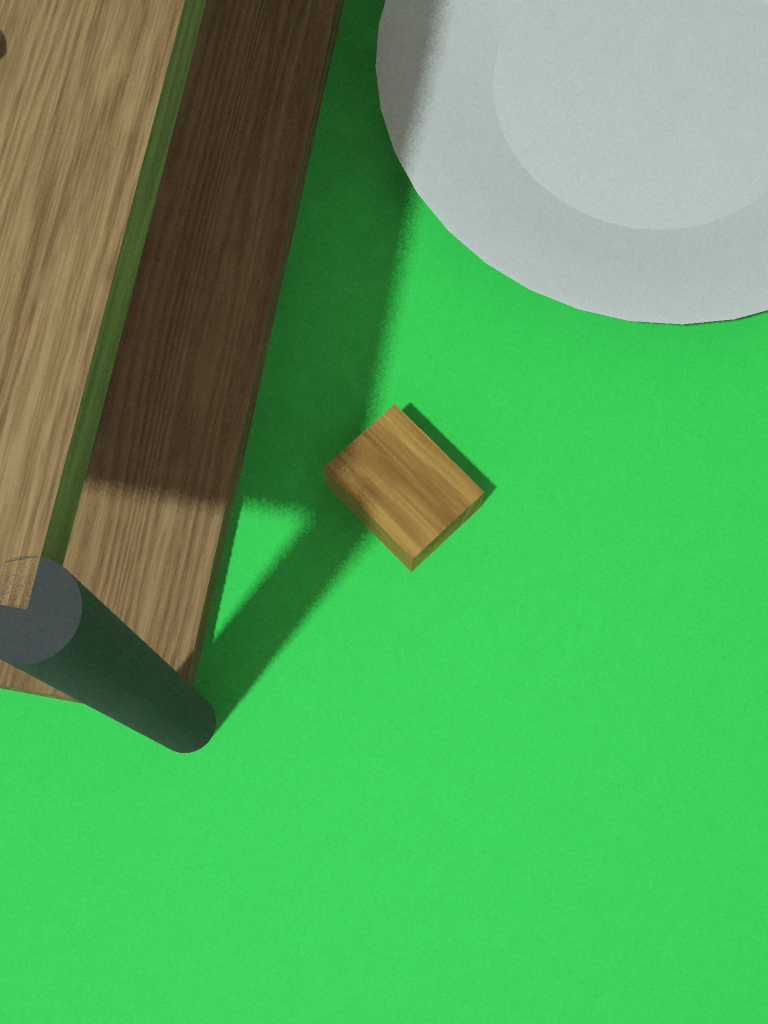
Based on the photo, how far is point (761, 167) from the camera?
1.664 feet

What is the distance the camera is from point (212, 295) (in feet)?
1.568

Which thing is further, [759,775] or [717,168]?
[717,168]

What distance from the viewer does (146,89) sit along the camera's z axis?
279mm

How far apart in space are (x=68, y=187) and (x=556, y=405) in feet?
0.828

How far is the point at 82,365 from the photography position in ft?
0.857

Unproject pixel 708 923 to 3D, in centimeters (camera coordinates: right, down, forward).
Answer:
(11.1, 14.1, 43.4)

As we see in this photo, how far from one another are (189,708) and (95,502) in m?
0.102

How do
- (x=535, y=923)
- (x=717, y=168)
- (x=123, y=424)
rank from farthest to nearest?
(x=717, y=168) → (x=123, y=424) → (x=535, y=923)

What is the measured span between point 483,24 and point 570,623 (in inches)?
9.85

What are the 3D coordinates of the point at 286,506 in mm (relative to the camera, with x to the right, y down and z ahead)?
(-36, -2, 473)

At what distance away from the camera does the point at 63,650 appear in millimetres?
247

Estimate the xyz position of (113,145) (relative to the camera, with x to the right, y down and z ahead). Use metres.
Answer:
(-0.059, -0.080, 0.275)

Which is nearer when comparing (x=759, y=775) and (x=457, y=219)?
(x=759, y=775)

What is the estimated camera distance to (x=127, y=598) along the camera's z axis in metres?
0.447

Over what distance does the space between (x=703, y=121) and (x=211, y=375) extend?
226 millimetres

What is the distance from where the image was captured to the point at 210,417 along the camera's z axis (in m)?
0.465

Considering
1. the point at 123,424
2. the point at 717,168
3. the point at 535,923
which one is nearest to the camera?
the point at 535,923

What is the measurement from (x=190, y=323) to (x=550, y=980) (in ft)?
0.878

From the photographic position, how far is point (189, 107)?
49.9cm

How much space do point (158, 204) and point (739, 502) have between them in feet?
0.817

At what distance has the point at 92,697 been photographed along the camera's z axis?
0.296m
